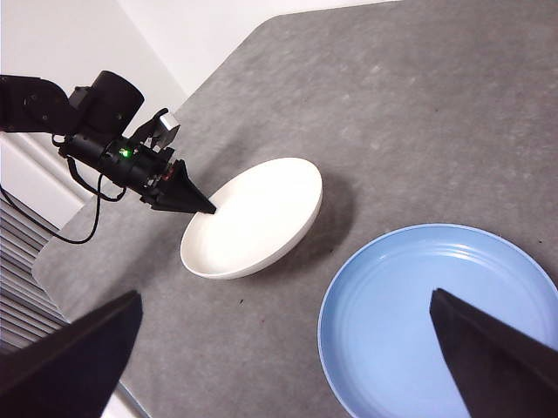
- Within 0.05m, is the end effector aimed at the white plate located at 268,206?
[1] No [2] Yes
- [1]
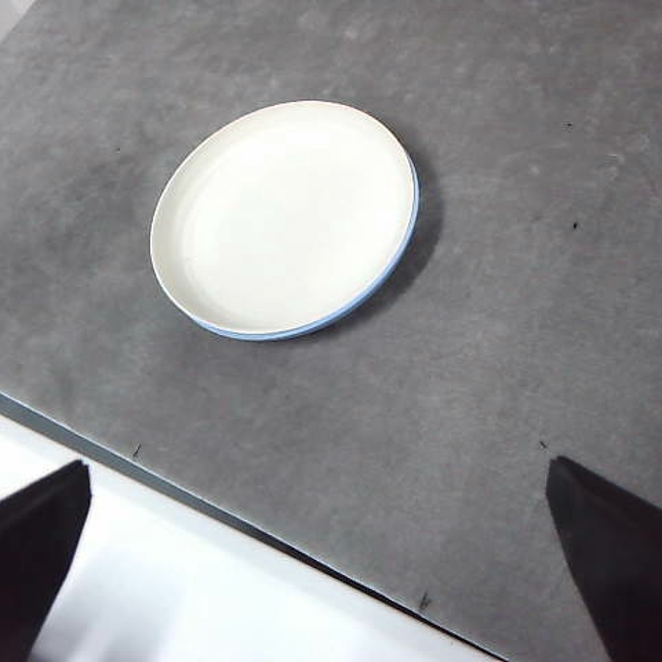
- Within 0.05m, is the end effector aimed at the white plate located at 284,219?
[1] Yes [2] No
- [1]
